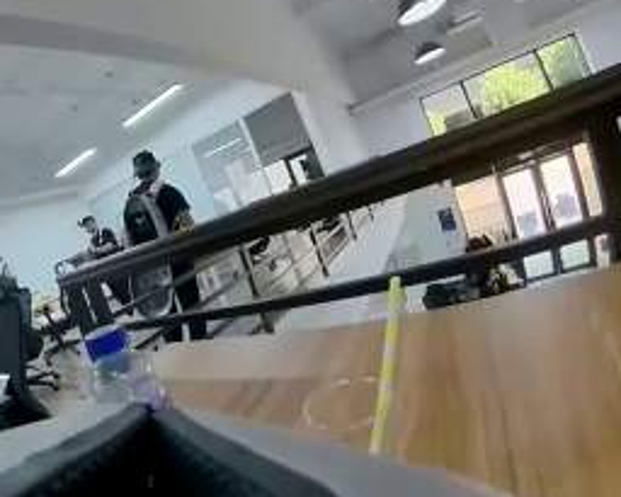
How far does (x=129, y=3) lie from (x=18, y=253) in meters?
4.299

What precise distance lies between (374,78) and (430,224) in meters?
2.968

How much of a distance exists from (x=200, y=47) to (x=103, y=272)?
2071 mm

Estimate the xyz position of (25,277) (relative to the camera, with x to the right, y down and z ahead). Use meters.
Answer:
(-3.967, 0.490, 4.153)

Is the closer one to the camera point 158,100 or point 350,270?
point 350,270

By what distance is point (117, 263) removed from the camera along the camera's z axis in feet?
3.475

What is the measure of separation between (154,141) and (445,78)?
499.1cm

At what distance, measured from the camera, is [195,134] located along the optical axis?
515.6 centimetres

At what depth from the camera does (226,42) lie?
2.834 meters

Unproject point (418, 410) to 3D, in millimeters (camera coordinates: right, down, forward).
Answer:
(130, 179, 431)

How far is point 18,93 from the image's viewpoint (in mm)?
3275

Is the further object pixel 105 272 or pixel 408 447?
pixel 105 272

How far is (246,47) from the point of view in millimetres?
3148

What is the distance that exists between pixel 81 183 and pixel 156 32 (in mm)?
3834

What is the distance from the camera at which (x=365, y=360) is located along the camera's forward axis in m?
0.580

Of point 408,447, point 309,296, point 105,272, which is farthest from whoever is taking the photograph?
point 105,272

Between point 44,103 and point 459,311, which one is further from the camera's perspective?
point 44,103

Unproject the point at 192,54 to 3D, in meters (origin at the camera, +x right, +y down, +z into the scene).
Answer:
(-0.753, -1.419, 2.388)

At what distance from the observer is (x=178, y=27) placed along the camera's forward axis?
2213mm

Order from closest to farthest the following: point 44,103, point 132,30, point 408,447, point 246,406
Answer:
1. point 408,447
2. point 246,406
3. point 132,30
4. point 44,103

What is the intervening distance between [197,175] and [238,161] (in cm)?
64.7

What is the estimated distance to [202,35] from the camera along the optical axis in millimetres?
2494

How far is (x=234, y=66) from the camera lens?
299.4 cm
